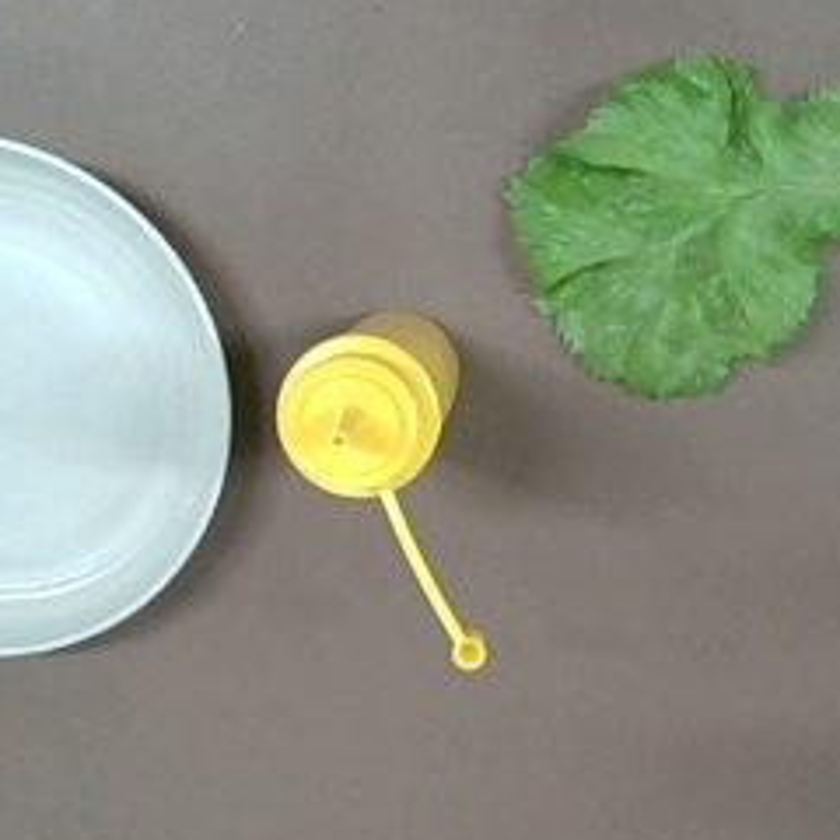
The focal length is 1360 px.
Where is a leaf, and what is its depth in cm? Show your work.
Location: (673, 225)
Endpoints: (627, 77), (805, 315)
Size in the image = √((805 − 627)² + (315 − 77)²) = 297 px
Actual size ≈ 10.9 cm
Depth = focal length × actual size / size in the image = 1360 × 10.9 / 297 = 49.9 cm
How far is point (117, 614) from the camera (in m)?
0.527
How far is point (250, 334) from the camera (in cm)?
52.5
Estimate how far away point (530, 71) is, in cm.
50.2
